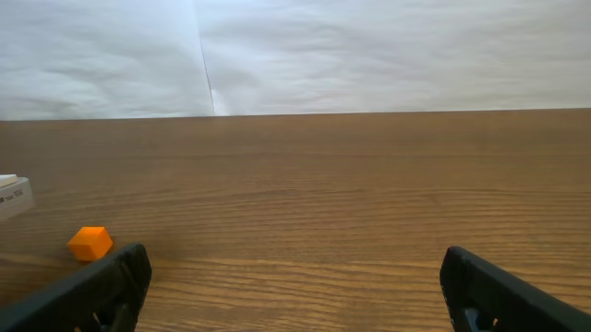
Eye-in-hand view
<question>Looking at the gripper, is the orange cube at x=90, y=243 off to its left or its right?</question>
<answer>left</answer>
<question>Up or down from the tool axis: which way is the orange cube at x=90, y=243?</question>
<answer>down</answer>
